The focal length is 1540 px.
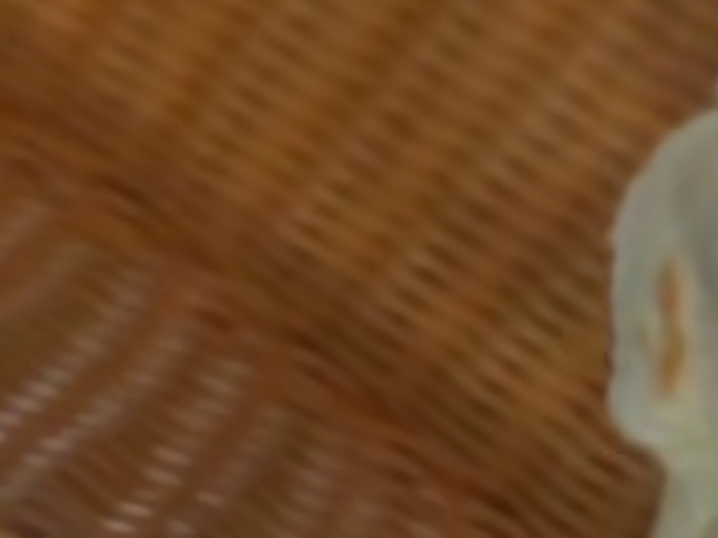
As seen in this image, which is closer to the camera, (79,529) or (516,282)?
(79,529)

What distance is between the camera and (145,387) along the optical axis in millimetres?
280

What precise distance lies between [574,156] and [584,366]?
0.041 metres

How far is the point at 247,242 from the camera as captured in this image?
0.303 metres

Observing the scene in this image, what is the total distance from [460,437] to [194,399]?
0.180 ft

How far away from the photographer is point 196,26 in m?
0.294

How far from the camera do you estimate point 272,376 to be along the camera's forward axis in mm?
301

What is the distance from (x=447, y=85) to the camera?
289 mm

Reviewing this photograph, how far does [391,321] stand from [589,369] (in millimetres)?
39

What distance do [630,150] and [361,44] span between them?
0.175 feet

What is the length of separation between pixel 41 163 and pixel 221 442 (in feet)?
0.220

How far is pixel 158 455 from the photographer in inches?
10.64

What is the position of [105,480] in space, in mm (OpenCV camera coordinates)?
(-43, 36, 260)

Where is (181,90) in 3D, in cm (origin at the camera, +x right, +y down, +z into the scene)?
(-3.4, -3.5, 29.8)

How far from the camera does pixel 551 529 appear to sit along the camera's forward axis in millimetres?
305

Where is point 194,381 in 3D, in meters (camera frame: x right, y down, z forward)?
(-0.031, 0.021, 0.288)

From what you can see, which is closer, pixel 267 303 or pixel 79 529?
pixel 79 529

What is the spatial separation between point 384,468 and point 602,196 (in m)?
0.067

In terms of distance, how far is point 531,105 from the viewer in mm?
288

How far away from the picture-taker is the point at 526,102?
288 millimetres
